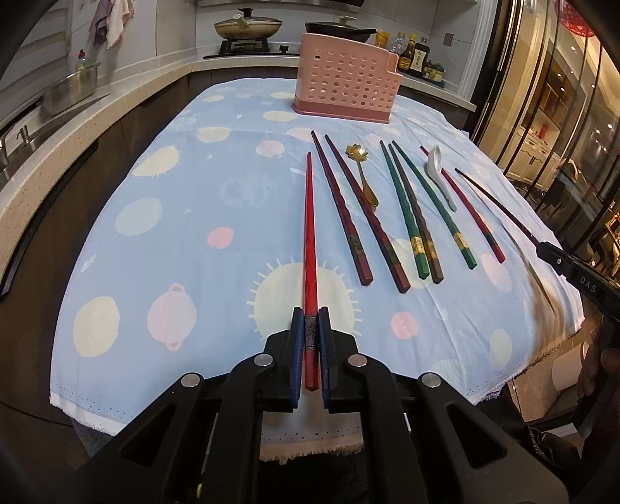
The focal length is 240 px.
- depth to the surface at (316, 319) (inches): 4.9
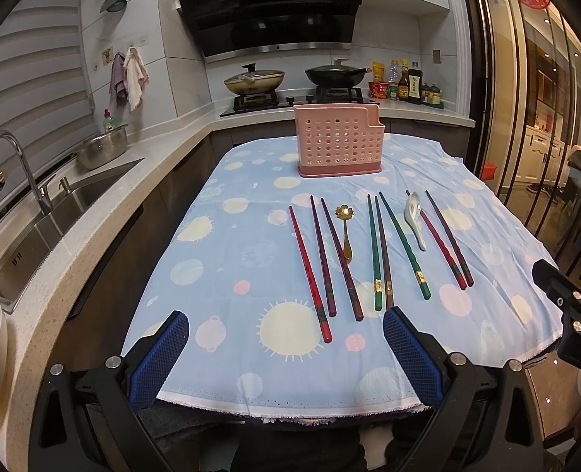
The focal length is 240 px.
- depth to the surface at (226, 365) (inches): 7.6
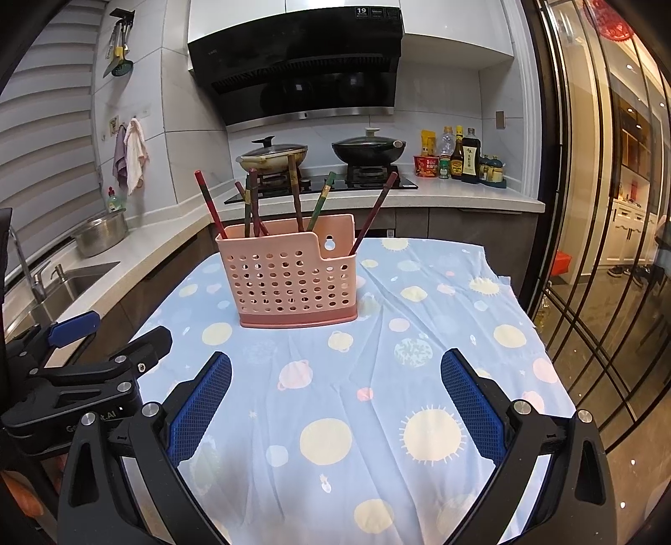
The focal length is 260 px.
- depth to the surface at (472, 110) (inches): 42.2
